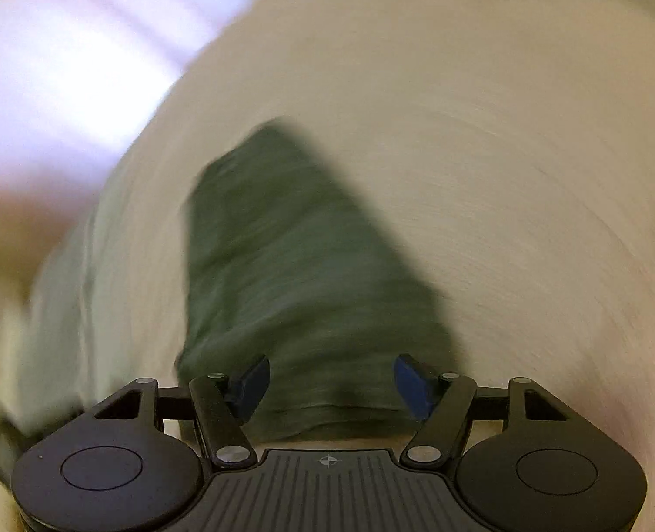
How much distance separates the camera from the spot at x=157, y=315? 39.3 centimetres
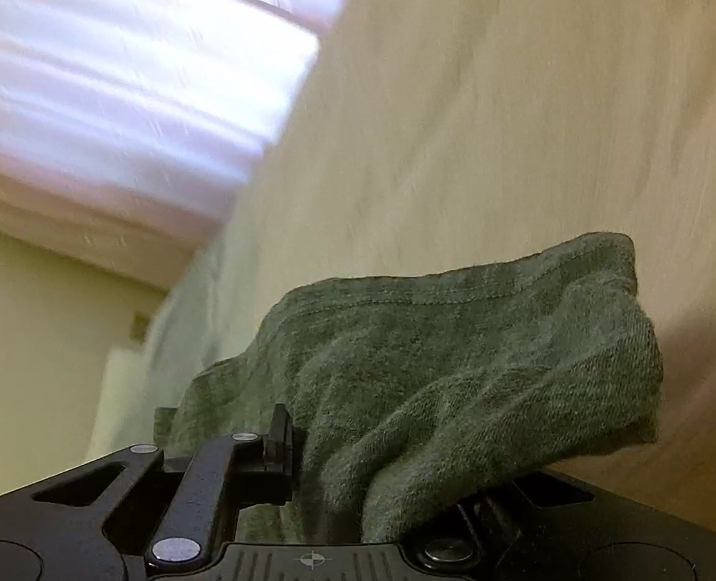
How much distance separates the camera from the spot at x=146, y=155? 158.2 centimetres
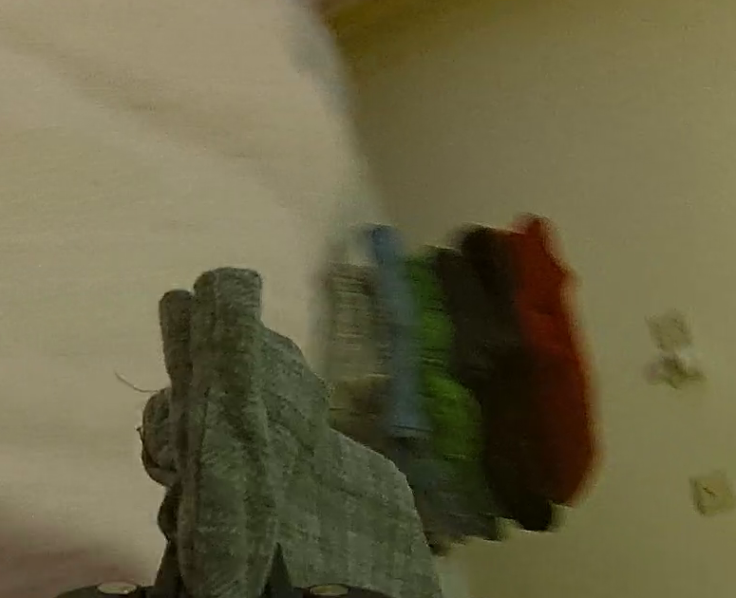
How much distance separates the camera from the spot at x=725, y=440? 153.8 centimetres
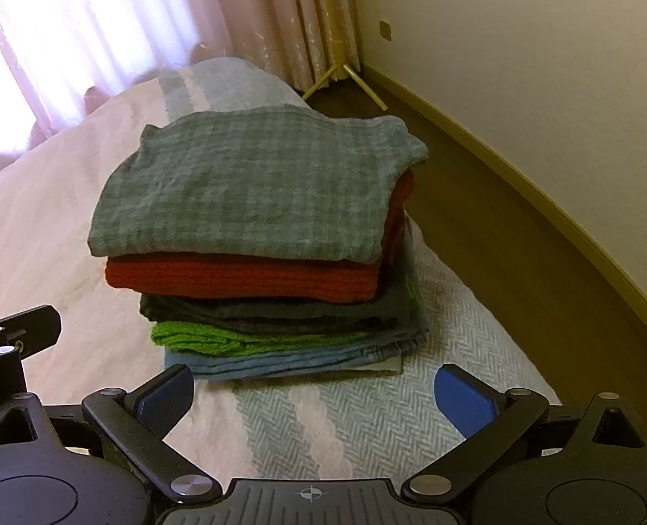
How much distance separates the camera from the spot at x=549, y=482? 5.3 centimetres
